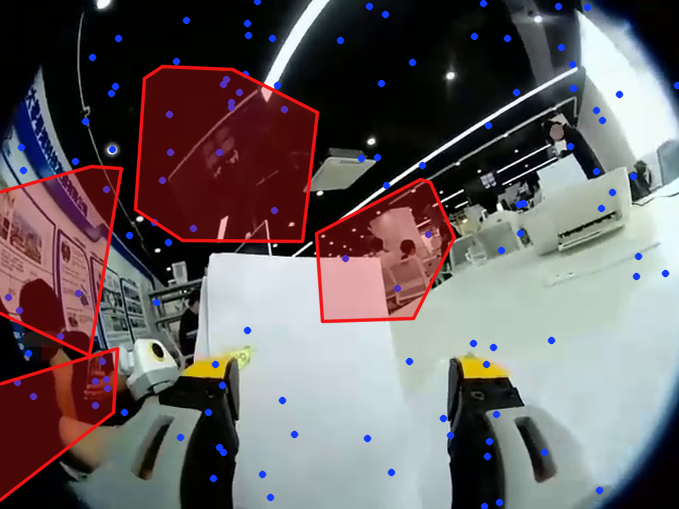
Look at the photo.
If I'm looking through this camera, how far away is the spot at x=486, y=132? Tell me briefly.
Estimated at 366.4cm.
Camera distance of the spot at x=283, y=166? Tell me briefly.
Estimated at 65.3cm.
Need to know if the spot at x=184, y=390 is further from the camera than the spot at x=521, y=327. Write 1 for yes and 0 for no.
0
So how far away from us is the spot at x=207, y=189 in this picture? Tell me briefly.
74.6cm, roughly.
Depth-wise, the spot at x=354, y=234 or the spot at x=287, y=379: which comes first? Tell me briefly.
Pretty sure it's the spot at x=287, y=379.
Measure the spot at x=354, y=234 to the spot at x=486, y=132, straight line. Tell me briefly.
approx 405.8cm
